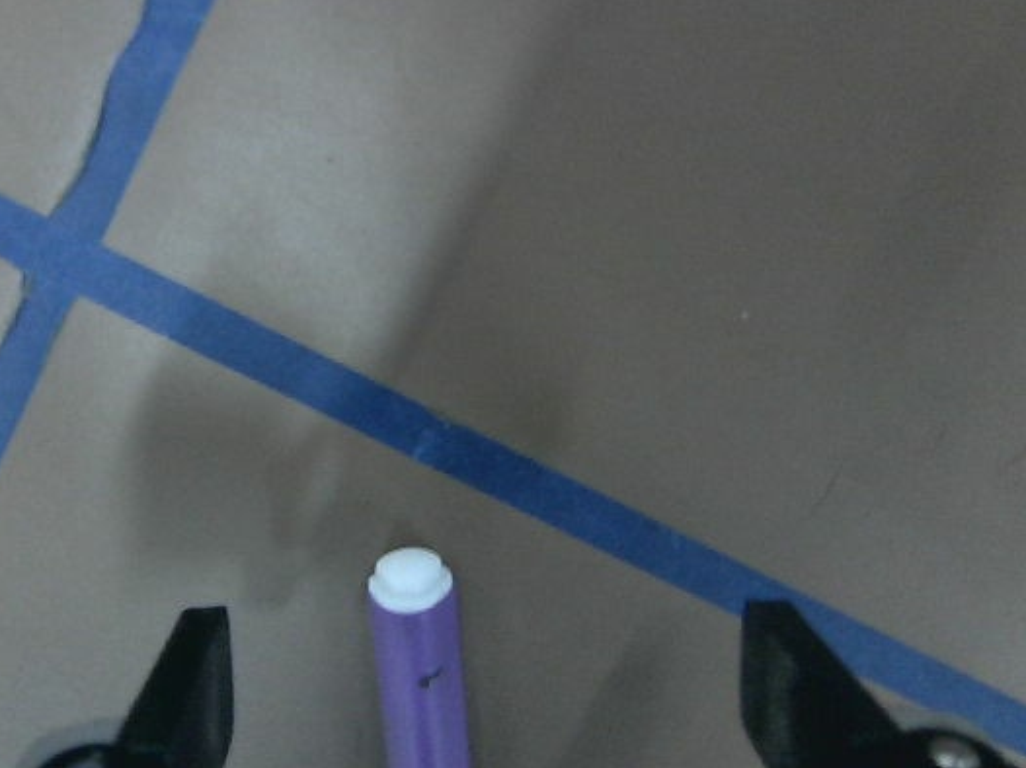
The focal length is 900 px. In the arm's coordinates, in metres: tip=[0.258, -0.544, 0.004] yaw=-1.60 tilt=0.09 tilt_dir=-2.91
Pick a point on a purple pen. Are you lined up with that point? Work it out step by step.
Purple pen: pixel (412, 589)
Where the gripper would land: (475, 598)
Error right in the image ≈ -0.012 m
Error up in the image ≈ 0.008 m
Image right, in the arm's axes = (cos(yaw), sin(yaw)) = (cos(-1.60), sin(-1.60)) = (-0.029, -1.000)
Image up, in the arm's axes = (-sin(yaw), cos(yaw)) = (1.000, -0.029)
Move = error right × image right + error up × image up = -0.012 × (-0.029, -1.000) + 0.008 × (1.000, -0.029) = (0.008, 0.012) m
Target = tip + move = (0.258, -0.544) + (0.008, 0.012) = (0.266, -0.532) m
Distance to move = √(0.008² + 0.012²) = 0.014 m
Lined up (within 0.02 m)? 0.014 < 0.02, so yes
